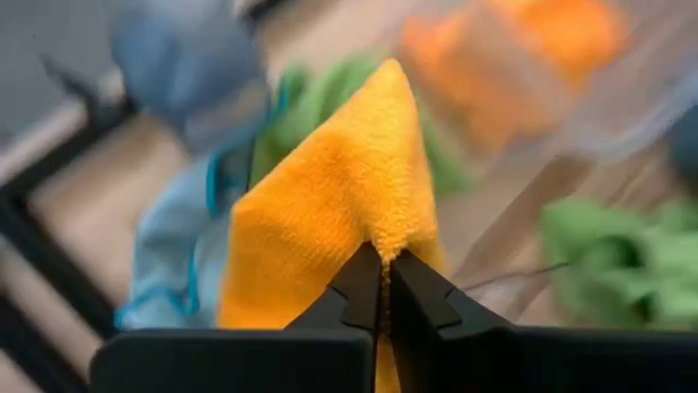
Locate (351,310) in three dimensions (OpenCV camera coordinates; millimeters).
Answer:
(0, 20, 65)

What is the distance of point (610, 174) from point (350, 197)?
0.430 meters

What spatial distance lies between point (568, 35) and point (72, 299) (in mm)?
486

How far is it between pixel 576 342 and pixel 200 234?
28.0cm

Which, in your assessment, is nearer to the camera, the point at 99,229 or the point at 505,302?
the point at 99,229

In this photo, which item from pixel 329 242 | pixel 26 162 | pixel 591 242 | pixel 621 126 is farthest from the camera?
pixel 621 126

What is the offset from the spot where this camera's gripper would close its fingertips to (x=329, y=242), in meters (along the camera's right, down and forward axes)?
(-0.017, -0.005, 0.009)

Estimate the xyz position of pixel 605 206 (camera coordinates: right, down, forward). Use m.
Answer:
(0.296, 0.008, 0.407)

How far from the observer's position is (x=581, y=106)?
1.389ft

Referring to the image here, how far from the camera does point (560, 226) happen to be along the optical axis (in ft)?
1.215

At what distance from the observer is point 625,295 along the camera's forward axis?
1.096 ft

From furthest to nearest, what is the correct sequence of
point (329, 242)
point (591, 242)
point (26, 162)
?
point (591, 242) > point (26, 162) > point (329, 242)

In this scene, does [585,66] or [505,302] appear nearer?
[585,66]

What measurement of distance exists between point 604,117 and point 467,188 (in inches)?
8.13

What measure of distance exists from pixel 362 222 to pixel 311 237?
2.1 centimetres

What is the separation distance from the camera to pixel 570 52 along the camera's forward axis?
0.309m

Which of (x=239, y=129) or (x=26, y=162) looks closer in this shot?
(x=239, y=129)

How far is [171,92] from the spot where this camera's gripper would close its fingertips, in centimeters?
19.0

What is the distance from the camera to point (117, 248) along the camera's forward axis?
32.0cm

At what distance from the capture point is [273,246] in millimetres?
127

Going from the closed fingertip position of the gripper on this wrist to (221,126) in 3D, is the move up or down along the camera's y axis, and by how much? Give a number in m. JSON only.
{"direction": "up", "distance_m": 0.072}

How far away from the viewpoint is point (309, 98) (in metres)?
0.286

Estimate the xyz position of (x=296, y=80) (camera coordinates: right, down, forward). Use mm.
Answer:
(-55, -118, 348)

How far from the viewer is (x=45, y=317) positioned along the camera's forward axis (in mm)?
298

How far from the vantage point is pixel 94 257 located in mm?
316

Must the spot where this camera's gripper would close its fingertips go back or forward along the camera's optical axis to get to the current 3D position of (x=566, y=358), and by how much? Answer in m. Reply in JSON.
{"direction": "back", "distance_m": 0.074}

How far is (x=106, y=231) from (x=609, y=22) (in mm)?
495
